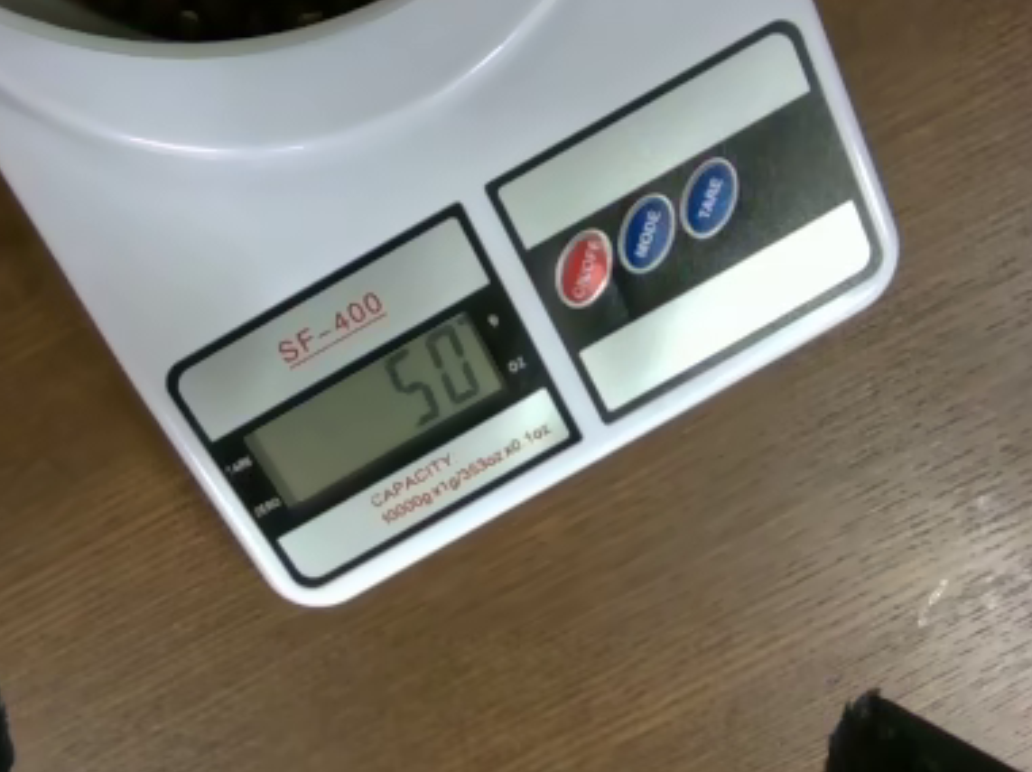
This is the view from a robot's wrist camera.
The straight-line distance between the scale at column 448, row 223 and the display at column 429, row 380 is 0.03 metres.
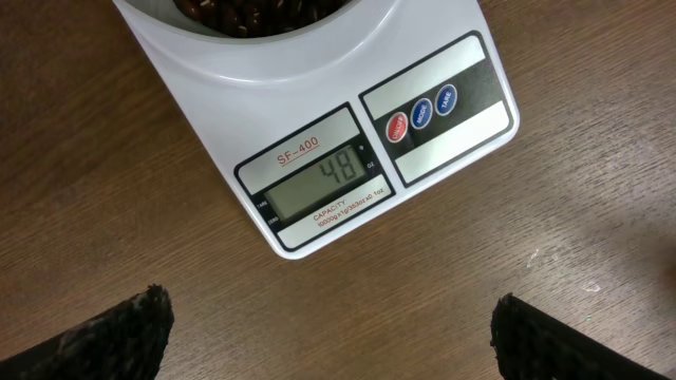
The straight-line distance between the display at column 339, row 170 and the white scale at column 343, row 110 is 0.03 metres.
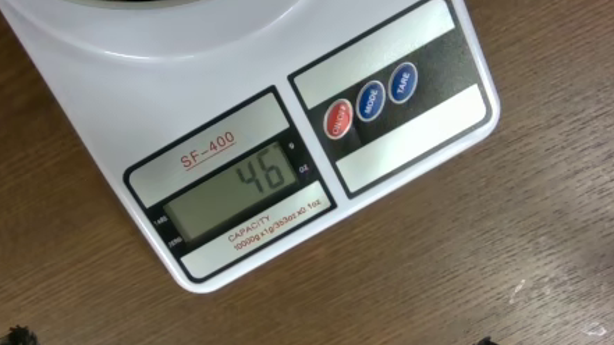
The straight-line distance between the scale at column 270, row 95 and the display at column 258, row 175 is 0.03 metres.
